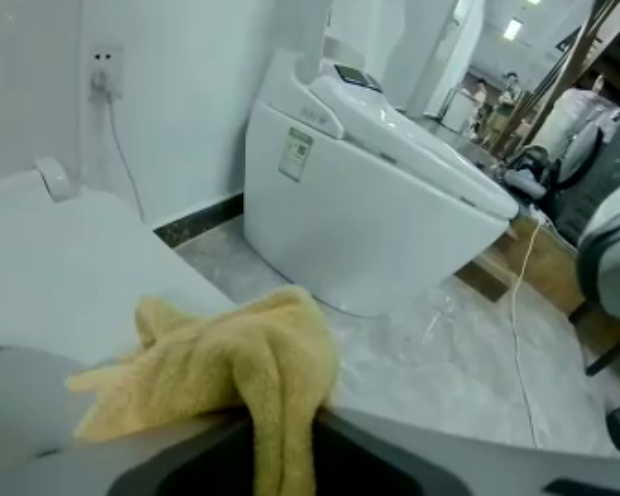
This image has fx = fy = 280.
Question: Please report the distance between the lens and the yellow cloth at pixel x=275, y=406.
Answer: It's roughly 86 mm from the lens.

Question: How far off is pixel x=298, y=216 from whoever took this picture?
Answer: The camera is 638 mm from pixel x=298, y=216.

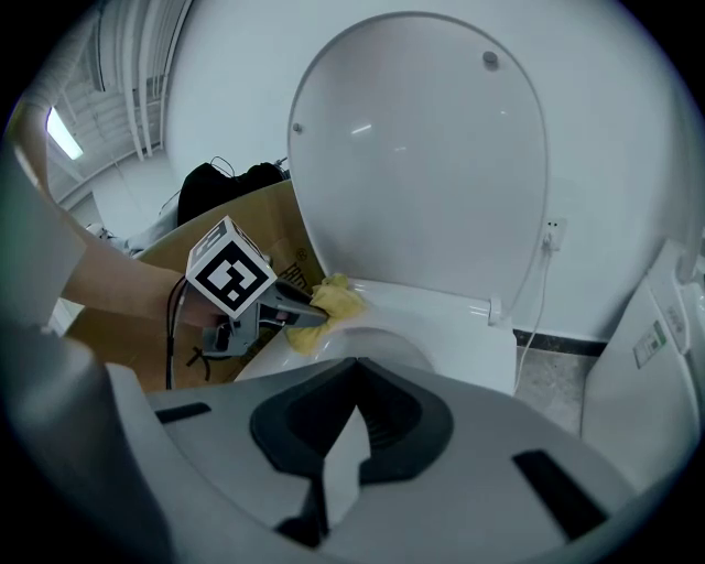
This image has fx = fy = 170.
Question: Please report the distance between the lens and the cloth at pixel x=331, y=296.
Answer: It's roughly 258 mm from the lens.

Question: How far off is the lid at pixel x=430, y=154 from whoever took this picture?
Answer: The camera is 147 mm from the lid at pixel x=430, y=154.

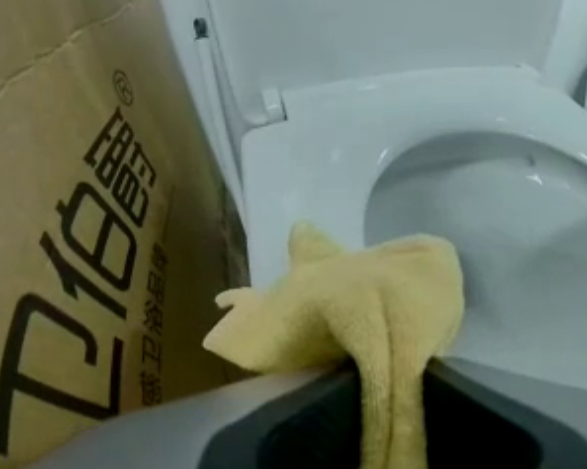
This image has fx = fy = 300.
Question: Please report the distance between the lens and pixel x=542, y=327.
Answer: It's roughly 244 mm from the lens.

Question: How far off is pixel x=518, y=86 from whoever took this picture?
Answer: The camera is 225 mm from pixel x=518, y=86.

